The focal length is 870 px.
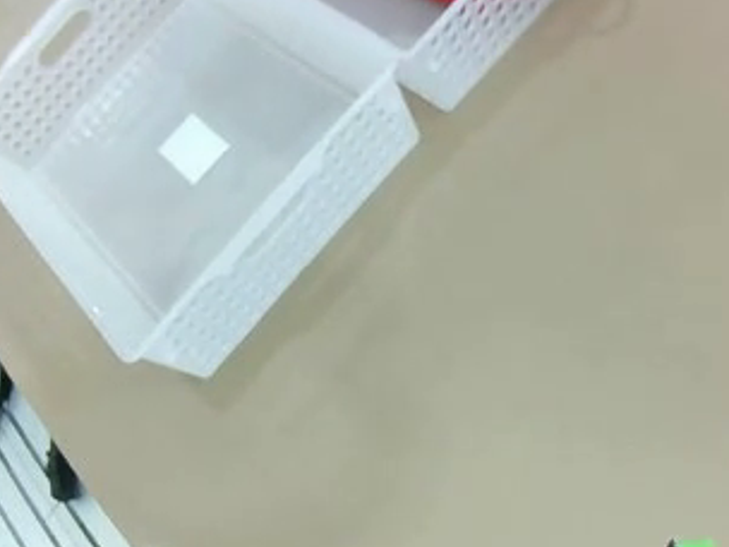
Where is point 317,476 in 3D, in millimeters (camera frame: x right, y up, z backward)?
(-25, -107, -454)

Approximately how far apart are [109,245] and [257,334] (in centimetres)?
14.7

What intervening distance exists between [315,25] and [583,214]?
0.629 ft

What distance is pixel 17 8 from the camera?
76.3 cm

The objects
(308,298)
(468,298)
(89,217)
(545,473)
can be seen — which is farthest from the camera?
(89,217)

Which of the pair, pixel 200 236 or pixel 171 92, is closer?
pixel 200 236

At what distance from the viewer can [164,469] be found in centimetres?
49.5

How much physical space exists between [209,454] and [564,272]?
0.732ft

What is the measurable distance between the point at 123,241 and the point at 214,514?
205 mm

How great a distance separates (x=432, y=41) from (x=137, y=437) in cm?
28.8

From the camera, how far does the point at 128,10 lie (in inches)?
24.90

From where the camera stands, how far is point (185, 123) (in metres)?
0.60

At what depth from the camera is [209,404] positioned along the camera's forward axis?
1.639 ft

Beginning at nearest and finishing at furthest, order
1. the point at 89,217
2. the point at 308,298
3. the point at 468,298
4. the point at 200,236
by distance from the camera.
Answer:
the point at 468,298 → the point at 308,298 → the point at 200,236 → the point at 89,217

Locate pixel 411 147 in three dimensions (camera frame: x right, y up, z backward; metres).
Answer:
(0.027, 0.074, -0.509)

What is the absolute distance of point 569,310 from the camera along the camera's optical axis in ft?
1.43

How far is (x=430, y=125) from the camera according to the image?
51.4 cm

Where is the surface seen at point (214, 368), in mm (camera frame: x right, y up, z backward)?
(-88, -55, -501)

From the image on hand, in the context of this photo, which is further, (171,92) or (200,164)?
(171,92)

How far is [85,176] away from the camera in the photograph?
2.030ft

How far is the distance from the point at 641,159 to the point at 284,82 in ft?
0.80

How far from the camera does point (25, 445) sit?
0.73 metres
